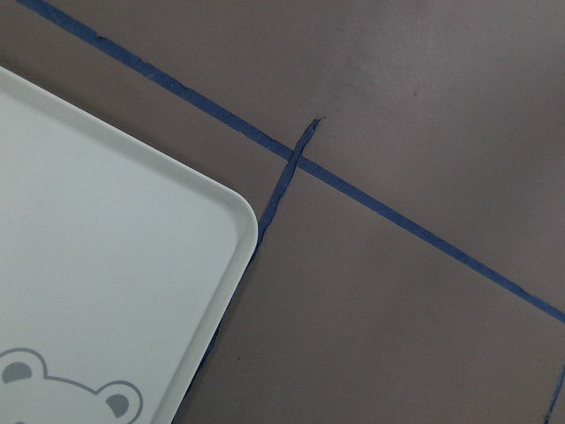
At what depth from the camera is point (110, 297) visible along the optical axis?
11.24 inches

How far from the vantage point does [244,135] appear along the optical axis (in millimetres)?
319

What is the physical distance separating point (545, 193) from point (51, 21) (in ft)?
1.576

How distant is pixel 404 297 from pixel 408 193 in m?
0.095

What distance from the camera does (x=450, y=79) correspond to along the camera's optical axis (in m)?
0.390

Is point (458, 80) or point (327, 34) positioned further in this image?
point (458, 80)

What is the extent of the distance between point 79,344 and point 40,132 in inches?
5.64

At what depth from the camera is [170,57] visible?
0.975 ft

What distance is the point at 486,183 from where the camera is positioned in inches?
16.20

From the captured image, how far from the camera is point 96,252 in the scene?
28.1 cm

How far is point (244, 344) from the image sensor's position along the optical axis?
0.325 m

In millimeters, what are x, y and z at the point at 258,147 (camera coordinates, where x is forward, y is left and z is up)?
(323, 19, 53)

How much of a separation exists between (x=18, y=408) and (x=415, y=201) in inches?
13.62

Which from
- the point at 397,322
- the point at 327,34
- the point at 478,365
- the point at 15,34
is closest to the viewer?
the point at 15,34

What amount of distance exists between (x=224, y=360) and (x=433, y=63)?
32.2 centimetres

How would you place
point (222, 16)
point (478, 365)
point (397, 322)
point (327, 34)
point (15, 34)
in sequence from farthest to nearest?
point (478, 365) → point (397, 322) → point (327, 34) → point (222, 16) → point (15, 34)

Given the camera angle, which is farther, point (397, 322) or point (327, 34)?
point (397, 322)

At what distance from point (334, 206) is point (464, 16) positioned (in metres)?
0.231

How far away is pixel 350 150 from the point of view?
354 millimetres

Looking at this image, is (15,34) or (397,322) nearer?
(15,34)

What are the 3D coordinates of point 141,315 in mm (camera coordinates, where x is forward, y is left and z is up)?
(293, 101, -72)

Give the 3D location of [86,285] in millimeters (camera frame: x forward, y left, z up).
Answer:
(280, 134, -49)

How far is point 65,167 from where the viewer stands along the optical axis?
27.3 centimetres
